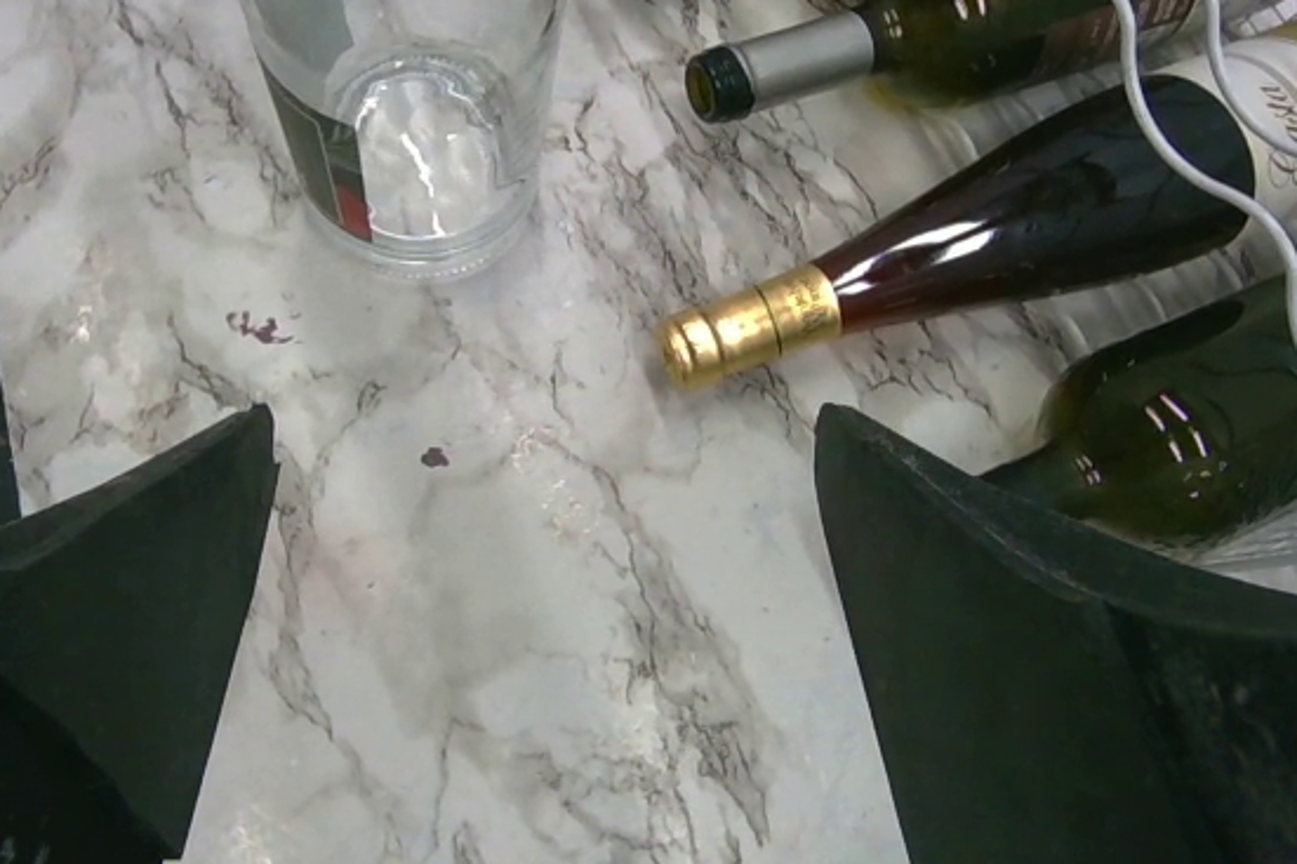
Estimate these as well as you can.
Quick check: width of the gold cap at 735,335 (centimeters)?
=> Close to 2.6 cm.
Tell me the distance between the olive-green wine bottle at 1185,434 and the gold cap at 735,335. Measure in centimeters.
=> Looks like 15.0 cm.
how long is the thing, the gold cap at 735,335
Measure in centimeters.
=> 6.6 cm end to end.
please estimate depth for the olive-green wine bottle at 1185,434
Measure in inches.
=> Looks like 11.8 in.
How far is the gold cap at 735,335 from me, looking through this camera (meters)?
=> 0.328 m, roughly.
